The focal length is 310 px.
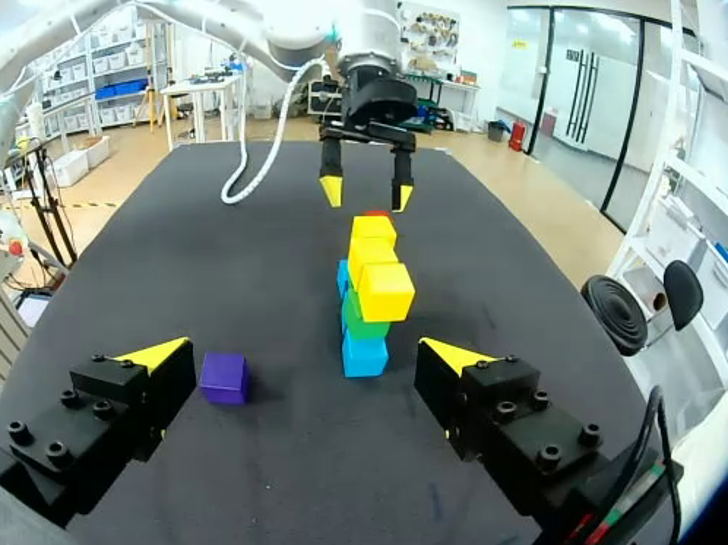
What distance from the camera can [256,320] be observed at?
0.273 metres

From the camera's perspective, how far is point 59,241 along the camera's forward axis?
1220 mm

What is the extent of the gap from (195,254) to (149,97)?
4.196m

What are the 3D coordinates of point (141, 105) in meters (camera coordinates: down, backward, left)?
(-2.268, -2.984, 3.037)

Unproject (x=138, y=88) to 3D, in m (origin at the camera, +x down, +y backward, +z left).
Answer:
(-2.450, -2.778, 2.990)

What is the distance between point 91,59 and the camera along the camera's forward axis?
2.230 metres

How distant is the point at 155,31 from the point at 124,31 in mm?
516

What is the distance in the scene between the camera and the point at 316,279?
328 mm

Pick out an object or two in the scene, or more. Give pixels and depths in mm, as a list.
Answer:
- purple cube (221,379): 190 mm

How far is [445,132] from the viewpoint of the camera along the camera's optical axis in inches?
155.96

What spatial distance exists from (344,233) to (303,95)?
3915mm

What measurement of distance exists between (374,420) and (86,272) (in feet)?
1.169

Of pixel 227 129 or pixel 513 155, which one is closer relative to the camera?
pixel 227 129

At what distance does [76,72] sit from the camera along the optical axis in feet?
7.429

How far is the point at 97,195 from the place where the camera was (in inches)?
67.49

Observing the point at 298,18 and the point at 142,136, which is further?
the point at 142,136

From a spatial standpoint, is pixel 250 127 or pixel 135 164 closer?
pixel 135 164

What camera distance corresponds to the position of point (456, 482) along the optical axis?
0.597ft
